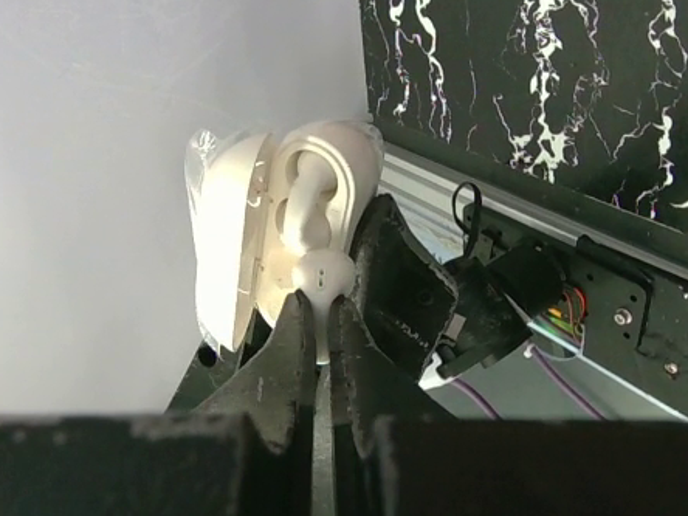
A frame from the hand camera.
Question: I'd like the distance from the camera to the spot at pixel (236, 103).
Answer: Along the camera's viewing axis, the spot at pixel (236, 103) is 25.7in out.

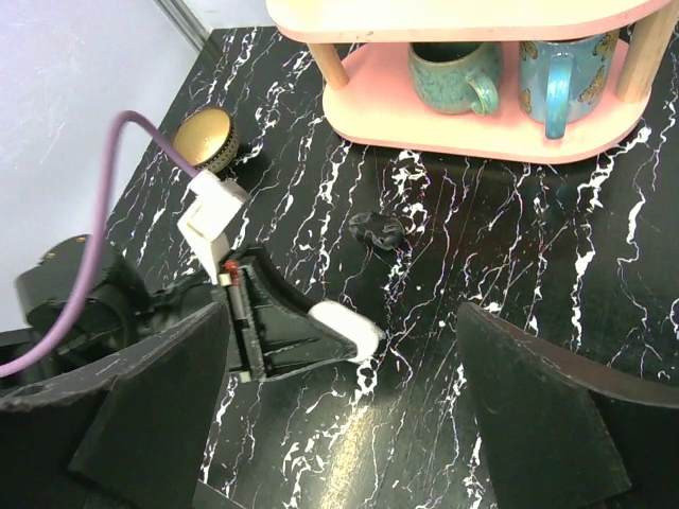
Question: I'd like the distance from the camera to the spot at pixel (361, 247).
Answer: Along the camera's viewing axis, the spot at pixel (361, 247) is 20.4in out.

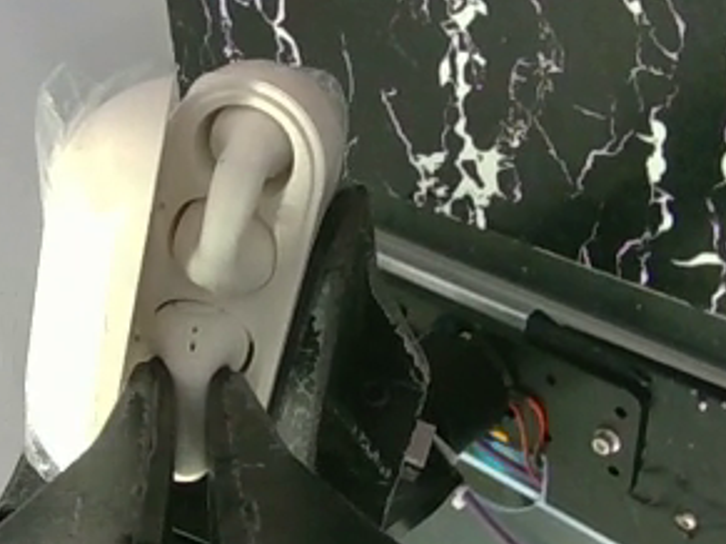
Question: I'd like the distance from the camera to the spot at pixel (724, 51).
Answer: Along the camera's viewing axis, the spot at pixel (724, 51) is 16.1in out.

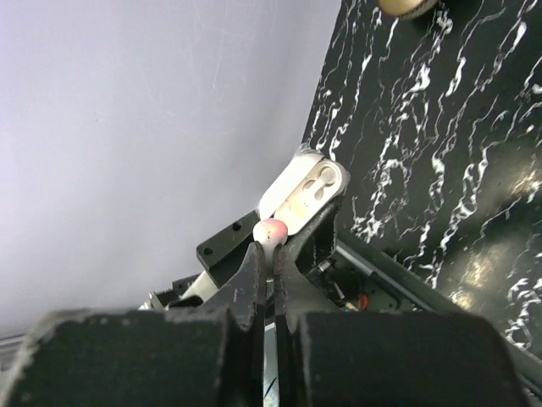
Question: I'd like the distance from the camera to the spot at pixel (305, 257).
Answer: Along the camera's viewing axis, the spot at pixel (305, 257) is 10.7in out.

